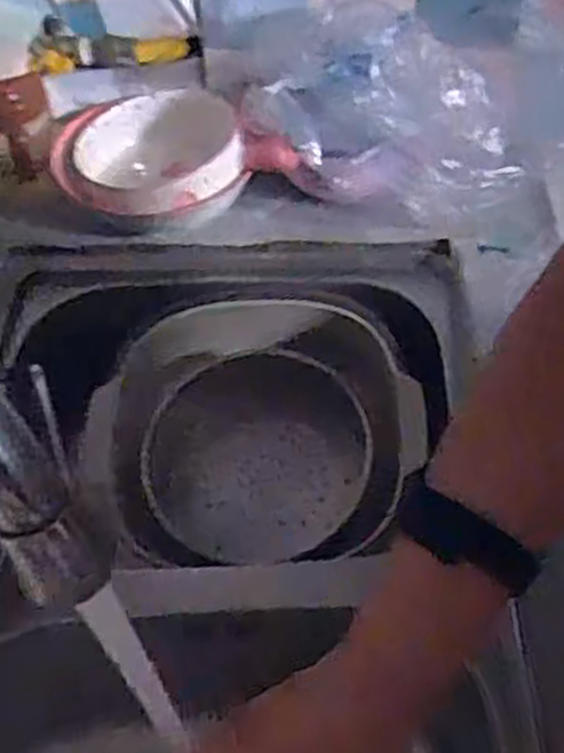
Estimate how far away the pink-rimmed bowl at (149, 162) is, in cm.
82.4
